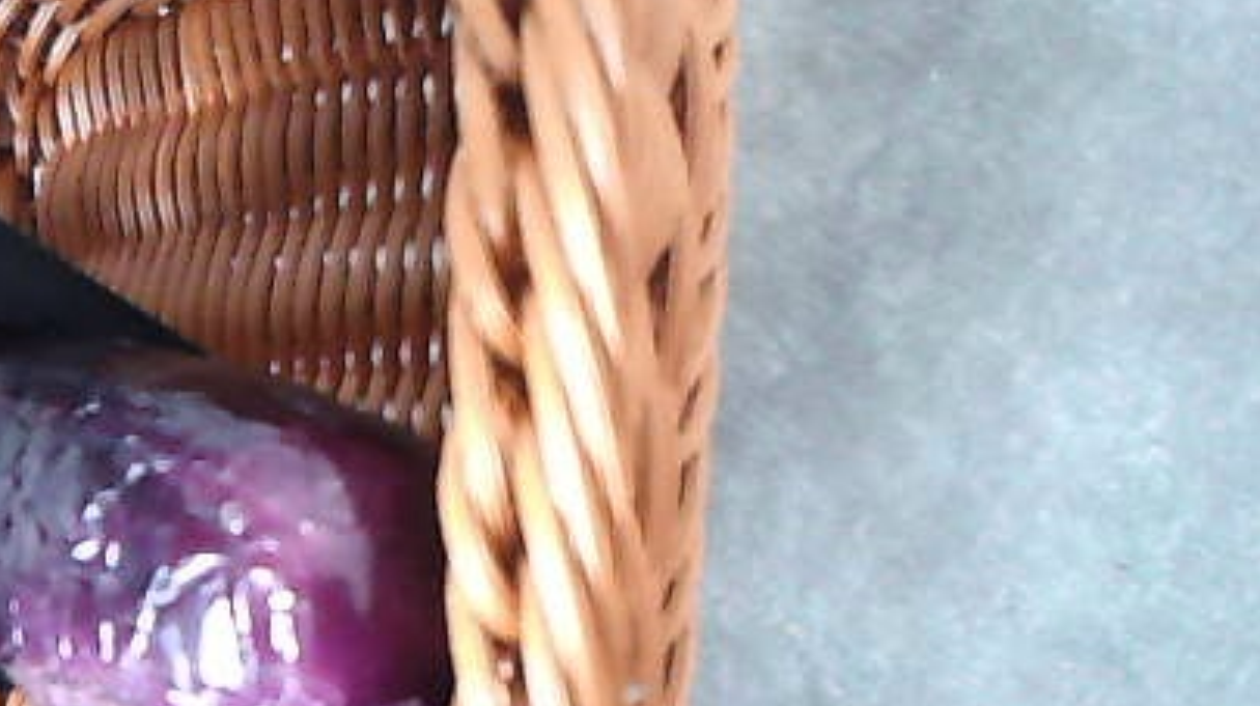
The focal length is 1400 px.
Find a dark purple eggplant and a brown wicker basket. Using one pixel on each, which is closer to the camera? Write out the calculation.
Dark purple eggplant: pixel (194, 555), depth ~ 10.9 cm
Brown wicker basket: pixel (331, 35), depth ~ 20.8 cm
Comparison: 10.9 < 20.8
Answer: dark purple eggplant
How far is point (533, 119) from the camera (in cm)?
10.3
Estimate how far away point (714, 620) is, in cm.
24.4
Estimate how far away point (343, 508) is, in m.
0.110
